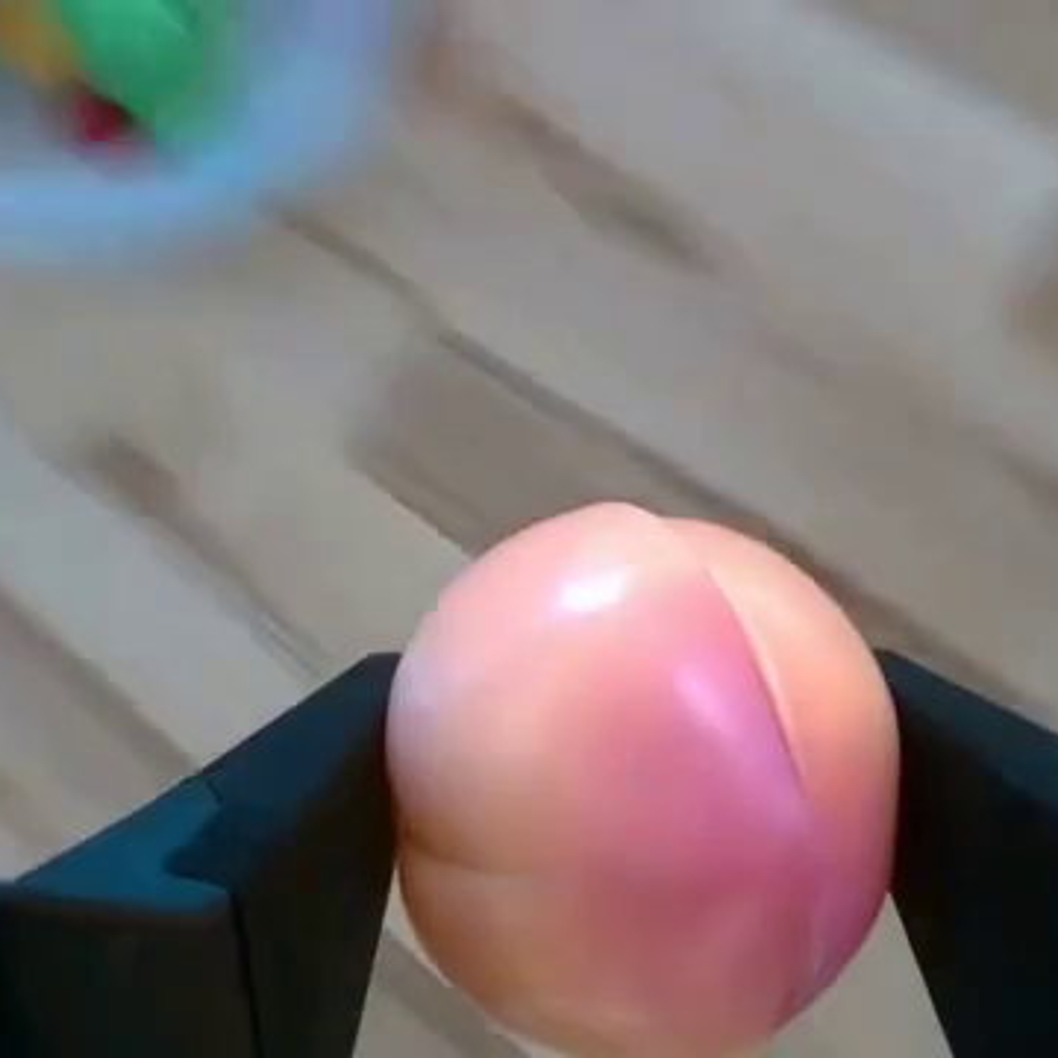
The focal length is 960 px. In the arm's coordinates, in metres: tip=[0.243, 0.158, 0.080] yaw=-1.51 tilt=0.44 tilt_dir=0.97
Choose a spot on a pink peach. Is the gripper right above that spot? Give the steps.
Pink peach: pixel (642, 771)
Where the gripper would land: (640, 696)
Error right in the picture ~ 0.007 m
Error up in the picture ~ 0.003 m
Picture right, in the arm's axes = (cos(yaw), sin(yaw)) = (cos(-1.51), sin(-1.51)) = (0.061, -0.998)
Picture up, in the arm's axes = (-sin(yaw), cos(yaw)) = (0.998, 0.061)
Move = error right * picture right + error up * picture up = 0.007 * (0.061, -0.998) + 0.003 * (0.998, 0.061) = (0.003, -0.007) m
New position = tip + move = (0.243, 0.158) + (0.003, -0.007) = (0.246, 0.151) m
Distance to move = sqrt(0.003**2 + (-0.007)**2) = 0.008 m
Lined up (within 0.02 m)? 0.008 < 0.02, so yes
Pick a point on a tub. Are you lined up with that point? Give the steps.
Tub: pixel (63, 107)
Where the gripper would land: (640, 696)
Error right in the picture ~ -0.179 m
Error up in the picture ~ 0.116 m
Picture right, in the arm's axes = (cos(yaw), sin(yaw)) = (cos(-1.51), sin(-1.51)) = (0.061, -0.998)
Picture up, in the arm's axes = (-sin(yaw), cos(yaw)) = (0.998, 0.061)
Move = error right * picture right + error up * picture up = -0.179 * (0.061, -0.998) + 0.116 * (0.998, 0.061) = (0.105, 0.186) m
New position = tip + move = (0.243, 0.158) + (0.105, 0.186) = (0.348, 0.344) m
Distance to move = sqrt(0.105**2 + 0.186**2) = 0.214 m
Lined up (within 0.02 m)? 0.214 >= 0.02, so no
